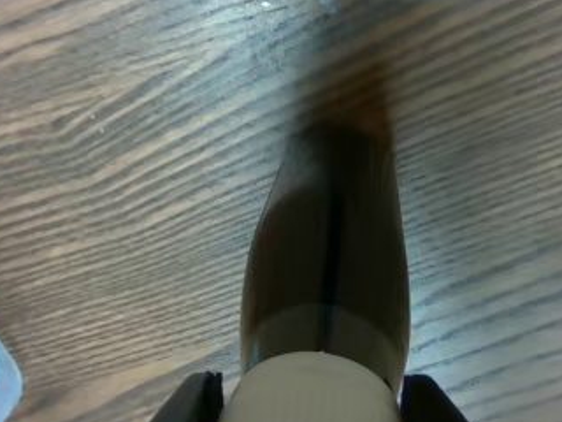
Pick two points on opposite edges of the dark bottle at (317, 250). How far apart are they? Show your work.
Physical span ≈ 3.1 cm
Edges: (254, 242), (404, 263)
Span in pixels = √((404 − 254)² + (263 − 242)²) = 151 px
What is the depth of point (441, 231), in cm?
17.8
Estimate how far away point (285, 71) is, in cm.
16.2
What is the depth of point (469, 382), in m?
0.199
